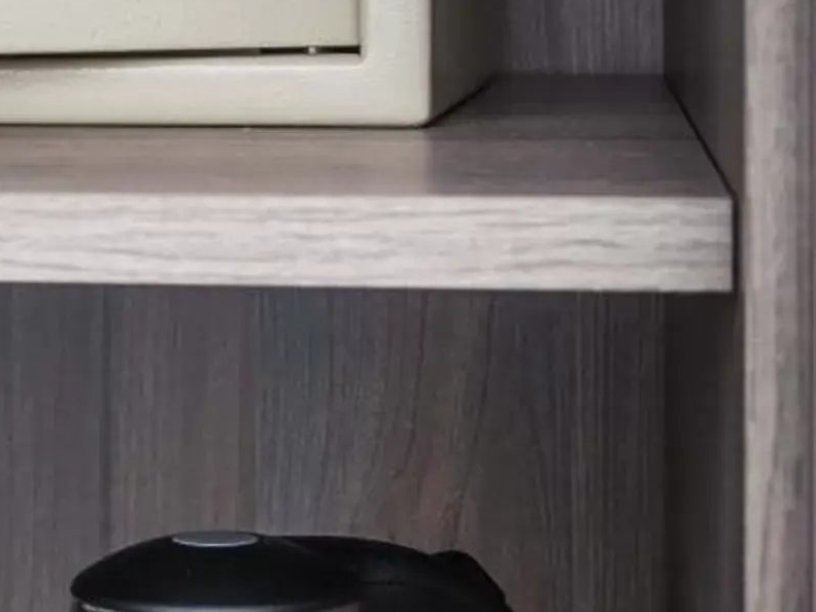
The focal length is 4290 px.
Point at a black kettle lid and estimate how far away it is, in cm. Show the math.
Pixel: (211, 577)
Opposite edges: (72, 583), (344, 577)
Span in the image = √((344 − 72)² + (583 − 577)²) = 272 px
Physical span ≈ 6.8 cm
Distance from the camera = focal length × physical span / span in the image = 4290 × 6.8 / 272 = 107.2 cm
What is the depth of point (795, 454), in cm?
87.9
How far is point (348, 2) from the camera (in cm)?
108.7
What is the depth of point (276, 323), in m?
1.34
